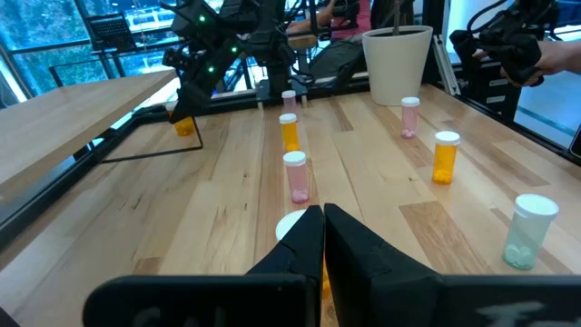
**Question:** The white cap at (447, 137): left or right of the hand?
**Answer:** Right

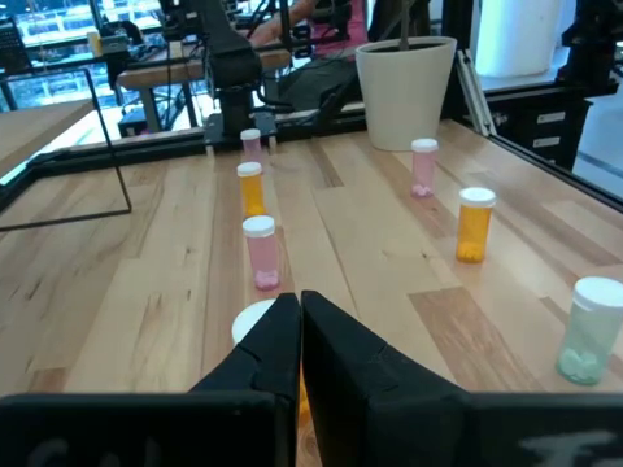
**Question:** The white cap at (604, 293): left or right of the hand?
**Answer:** Right

